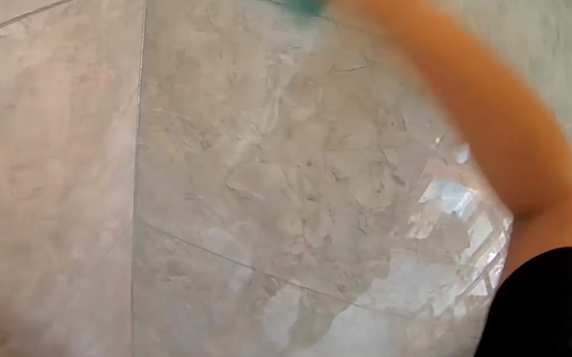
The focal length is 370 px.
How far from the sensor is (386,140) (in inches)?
15.94

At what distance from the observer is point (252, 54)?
373 mm

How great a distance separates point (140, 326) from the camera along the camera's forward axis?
0.83 meters

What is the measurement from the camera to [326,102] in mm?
391

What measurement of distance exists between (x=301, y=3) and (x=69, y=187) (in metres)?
0.30

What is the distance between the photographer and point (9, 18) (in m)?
0.17

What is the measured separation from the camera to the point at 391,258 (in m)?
0.51

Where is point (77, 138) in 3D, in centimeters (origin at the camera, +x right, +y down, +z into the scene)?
(-20.6, -3.8, 32.0)

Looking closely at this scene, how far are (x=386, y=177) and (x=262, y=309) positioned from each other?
0.35 m

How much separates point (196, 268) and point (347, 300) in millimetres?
264

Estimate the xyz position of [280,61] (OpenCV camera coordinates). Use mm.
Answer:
(-3, -122, 371)

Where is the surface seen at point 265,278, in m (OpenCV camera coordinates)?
(-0.027, 0.163, 0.585)

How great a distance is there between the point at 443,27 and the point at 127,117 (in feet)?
1.22

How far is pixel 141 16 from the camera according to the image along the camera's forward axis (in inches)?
13.96

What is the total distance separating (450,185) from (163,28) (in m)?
0.39

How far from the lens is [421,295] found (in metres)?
0.54

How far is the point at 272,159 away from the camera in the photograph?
0.45 metres
